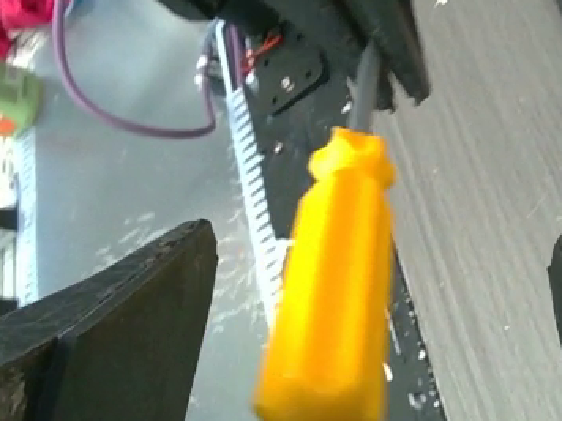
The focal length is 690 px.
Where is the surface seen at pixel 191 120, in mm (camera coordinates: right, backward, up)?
(-81, -665, 86)

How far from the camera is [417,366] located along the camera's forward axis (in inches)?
16.96

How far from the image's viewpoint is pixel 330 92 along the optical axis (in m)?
0.533

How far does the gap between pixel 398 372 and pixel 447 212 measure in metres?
0.108

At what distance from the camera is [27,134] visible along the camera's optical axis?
0.926 m

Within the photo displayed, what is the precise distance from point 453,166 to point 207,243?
31.2 cm

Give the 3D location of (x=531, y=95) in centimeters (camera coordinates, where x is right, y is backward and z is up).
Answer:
(15.6, -40.4, 7.1)

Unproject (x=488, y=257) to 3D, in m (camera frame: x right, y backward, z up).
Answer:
(0.127, -0.406, -0.029)

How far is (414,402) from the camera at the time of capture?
1.403 feet

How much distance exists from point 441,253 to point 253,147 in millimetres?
215

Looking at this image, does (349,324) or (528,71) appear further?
(528,71)

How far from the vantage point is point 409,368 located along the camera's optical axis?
0.435 m

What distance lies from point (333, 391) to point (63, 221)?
0.751 m

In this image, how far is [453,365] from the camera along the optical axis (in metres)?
0.411

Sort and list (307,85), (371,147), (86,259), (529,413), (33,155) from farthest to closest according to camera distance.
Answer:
(33,155), (86,259), (307,85), (529,413), (371,147)

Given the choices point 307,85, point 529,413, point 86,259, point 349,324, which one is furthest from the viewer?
point 86,259

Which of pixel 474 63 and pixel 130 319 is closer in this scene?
pixel 130 319

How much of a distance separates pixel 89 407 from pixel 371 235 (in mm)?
49

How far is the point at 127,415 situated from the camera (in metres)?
0.111

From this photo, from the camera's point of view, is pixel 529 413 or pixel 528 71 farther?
pixel 528 71

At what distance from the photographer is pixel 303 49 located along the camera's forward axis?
0.555 metres

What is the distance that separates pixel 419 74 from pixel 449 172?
0.257m

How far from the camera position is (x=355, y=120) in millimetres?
173
